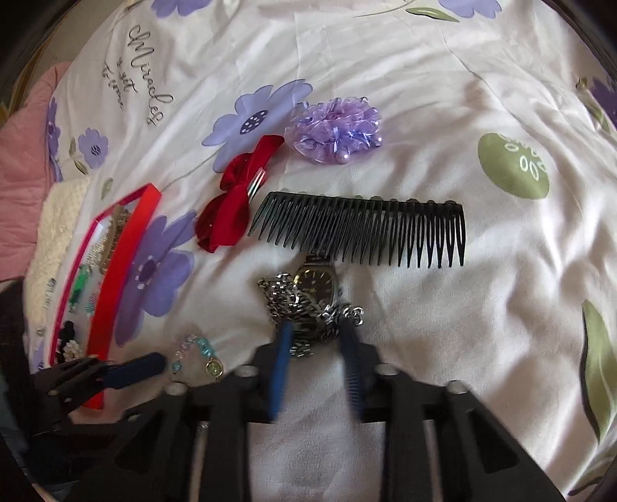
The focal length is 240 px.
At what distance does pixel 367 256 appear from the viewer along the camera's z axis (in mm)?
136

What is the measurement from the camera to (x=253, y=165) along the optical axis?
0.201 meters

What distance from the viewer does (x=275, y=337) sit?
105 mm

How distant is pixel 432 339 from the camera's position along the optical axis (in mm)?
100

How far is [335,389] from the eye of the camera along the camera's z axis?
0.341 ft

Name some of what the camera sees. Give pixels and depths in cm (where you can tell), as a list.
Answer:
- silver chain watch (313, 283)
- black comb (366, 232): 14.1 cm

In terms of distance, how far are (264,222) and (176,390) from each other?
120mm

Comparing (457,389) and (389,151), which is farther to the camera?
(389,151)

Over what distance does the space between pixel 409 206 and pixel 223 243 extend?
13.5cm

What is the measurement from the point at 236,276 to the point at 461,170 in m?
0.174

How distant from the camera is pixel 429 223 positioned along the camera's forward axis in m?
0.123

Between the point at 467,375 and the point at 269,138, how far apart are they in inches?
9.54

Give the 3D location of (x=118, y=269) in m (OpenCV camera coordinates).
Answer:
(-0.219, 0.005, 0.200)

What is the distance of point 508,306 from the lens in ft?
0.301

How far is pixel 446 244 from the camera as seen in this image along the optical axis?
116mm

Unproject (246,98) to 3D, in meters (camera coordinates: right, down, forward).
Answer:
(-0.099, -0.247, 0.281)

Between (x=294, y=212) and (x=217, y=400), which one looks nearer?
(x=217, y=400)

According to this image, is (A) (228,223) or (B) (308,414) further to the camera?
(A) (228,223)
